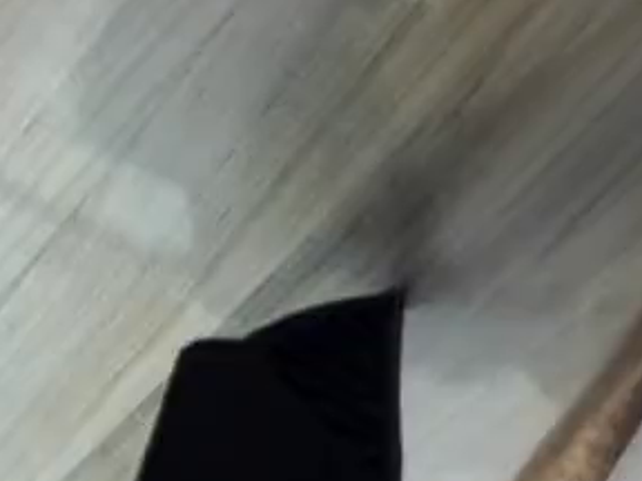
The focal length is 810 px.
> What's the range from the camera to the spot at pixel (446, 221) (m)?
0.192m
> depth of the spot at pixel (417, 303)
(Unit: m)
0.207m
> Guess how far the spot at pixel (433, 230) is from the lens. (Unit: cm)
19.4cm
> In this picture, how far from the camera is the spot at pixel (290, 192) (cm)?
19.2cm
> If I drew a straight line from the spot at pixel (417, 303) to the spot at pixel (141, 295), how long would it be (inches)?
2.8in
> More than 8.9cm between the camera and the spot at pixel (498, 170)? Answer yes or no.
yes
